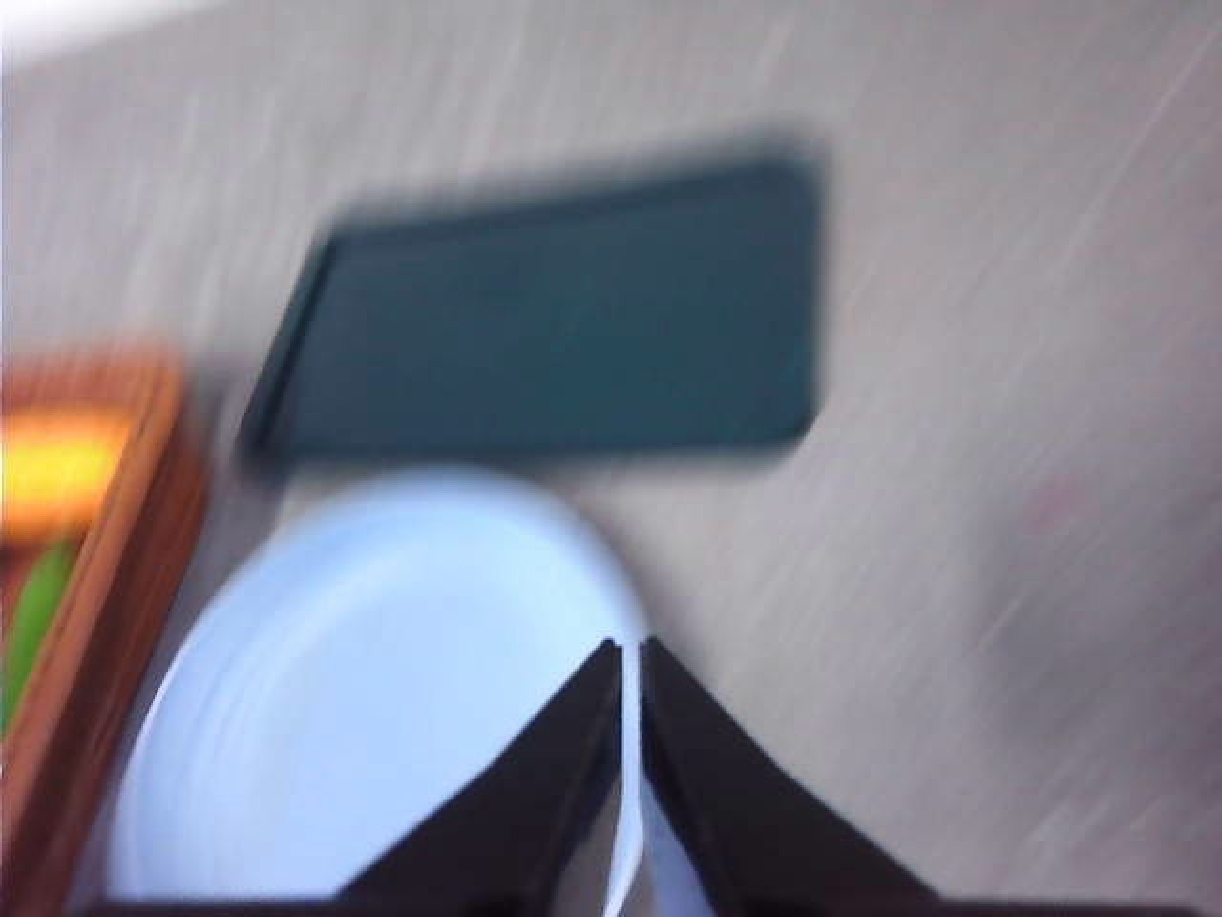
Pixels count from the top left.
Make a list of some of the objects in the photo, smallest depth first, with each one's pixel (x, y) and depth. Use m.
1. brown wooden box: [65, 728]; 0.311 m
2. light blue plate: [369, 661]; 0.330 m
3. green object: [39, 597]; 0.349 m
4. green object: [674, 310]; 0.351 m
5. yellow object: [58, 463]; 0.372 m

